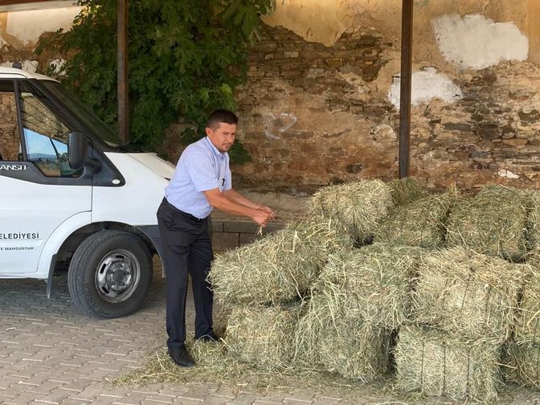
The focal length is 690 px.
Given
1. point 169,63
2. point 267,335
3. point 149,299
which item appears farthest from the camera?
point 169,63

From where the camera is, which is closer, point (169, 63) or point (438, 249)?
point (438, 249)

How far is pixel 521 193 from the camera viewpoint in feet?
19.4

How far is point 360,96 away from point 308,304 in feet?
22.3

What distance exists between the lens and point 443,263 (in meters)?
4.65

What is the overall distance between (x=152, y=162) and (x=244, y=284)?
206cm

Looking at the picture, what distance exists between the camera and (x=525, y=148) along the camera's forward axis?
10.6m

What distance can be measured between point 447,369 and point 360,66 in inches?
293

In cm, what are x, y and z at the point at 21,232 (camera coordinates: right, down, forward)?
(-222, 27, 619)

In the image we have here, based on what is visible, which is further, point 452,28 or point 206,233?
point 452,28

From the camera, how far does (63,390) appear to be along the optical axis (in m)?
4.82

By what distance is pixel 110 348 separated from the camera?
18.8ft

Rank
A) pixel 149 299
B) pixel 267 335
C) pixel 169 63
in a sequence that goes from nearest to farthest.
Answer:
1. pixel 267 335
2. pixel 149 299
3. pixel 169 63

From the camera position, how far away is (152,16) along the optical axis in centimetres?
1075

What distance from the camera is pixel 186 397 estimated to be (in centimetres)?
473

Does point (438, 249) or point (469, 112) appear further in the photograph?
point (469, 112)

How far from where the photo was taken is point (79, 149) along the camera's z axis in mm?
5986

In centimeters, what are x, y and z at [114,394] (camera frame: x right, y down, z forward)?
(-107, 132, 477)

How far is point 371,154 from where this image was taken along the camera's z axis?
11361 mm

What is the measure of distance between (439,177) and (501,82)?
1.73m

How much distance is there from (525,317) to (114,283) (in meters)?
3.69

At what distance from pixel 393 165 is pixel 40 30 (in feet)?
22.5

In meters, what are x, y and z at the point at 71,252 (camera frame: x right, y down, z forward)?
(-1.89, 0.48, 6.61)
